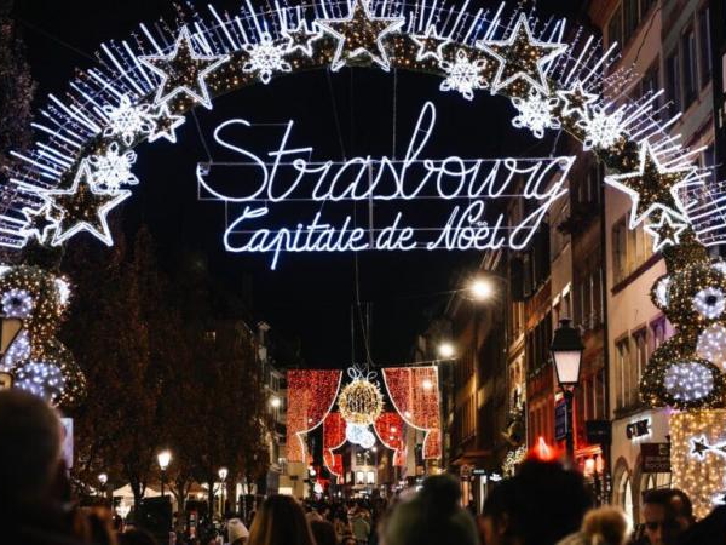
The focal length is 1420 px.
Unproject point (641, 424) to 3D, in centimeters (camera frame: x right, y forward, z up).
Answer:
(644, 3276, -351)

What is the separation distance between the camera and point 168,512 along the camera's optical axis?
28.5 meters

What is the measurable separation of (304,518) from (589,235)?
34.0 metres

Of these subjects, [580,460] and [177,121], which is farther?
[580,460]

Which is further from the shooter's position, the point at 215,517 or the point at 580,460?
the point at 215,517

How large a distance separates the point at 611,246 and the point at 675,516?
28387 mm

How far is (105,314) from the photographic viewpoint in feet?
149

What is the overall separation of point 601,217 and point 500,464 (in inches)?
1265

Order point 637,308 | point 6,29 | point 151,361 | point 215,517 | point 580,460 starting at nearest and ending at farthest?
point 6,29 → point 637,308 → point 580,460 → point 151,361 → point 215,517

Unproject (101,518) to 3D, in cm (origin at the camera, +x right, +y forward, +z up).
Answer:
(-130, 706, -122)

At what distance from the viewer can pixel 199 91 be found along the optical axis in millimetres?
19117

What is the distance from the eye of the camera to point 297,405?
56.4m

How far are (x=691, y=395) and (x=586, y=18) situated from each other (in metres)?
26.7

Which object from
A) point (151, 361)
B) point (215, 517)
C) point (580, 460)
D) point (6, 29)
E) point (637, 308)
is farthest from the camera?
point (215, 517)

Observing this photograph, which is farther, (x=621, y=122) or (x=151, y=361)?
(x=151, y=361)

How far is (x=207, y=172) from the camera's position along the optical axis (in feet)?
72.7

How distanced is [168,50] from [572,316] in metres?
28.1

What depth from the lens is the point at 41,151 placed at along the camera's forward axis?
1859 centimetres

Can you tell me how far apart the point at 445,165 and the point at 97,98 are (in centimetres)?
540

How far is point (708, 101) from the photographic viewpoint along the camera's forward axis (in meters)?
28.1

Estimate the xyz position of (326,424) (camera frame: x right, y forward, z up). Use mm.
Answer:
(-1802, 69319, -7417)

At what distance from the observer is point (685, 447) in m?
16.9

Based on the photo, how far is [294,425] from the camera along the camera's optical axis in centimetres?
5695
